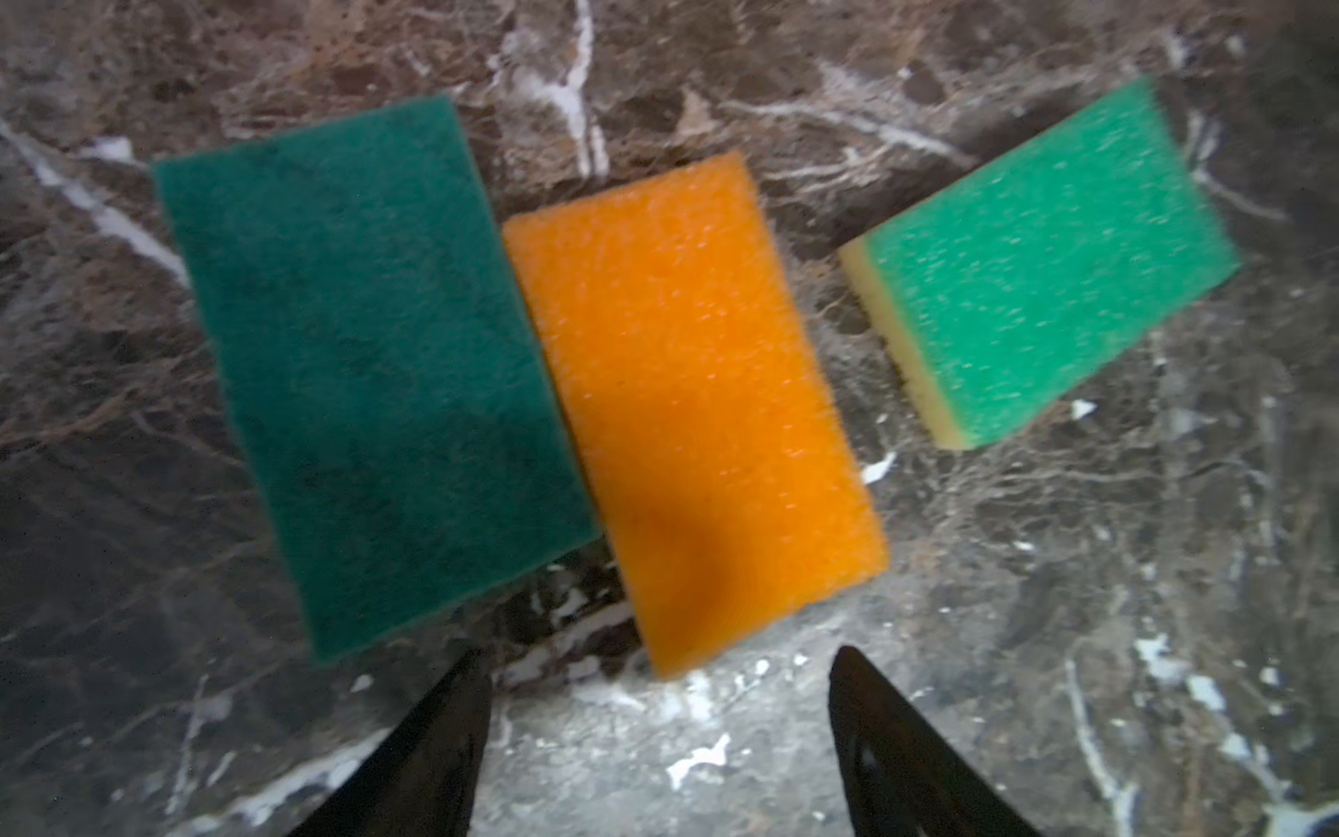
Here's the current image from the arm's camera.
What is the direct line distance between the rectangular orange foam sponge seen at column 741, row 521 and the dark green scouring-faced sponge seen at column 392, row 408 in millimetres? Answer: 91 millimeters
width of the rectangular orange foam sponge seen at column 741, row 521 in millimetres? Answer: 69 millimeters
Sanity check: how long is the dark green scouring-faced sponge seen at column 392, row 408 really in millimetres? Answer: 114 millimeters
The rectangular orange foam sponge seen at column 741, row 521 length in millimetres? Answer: 115 millimeters
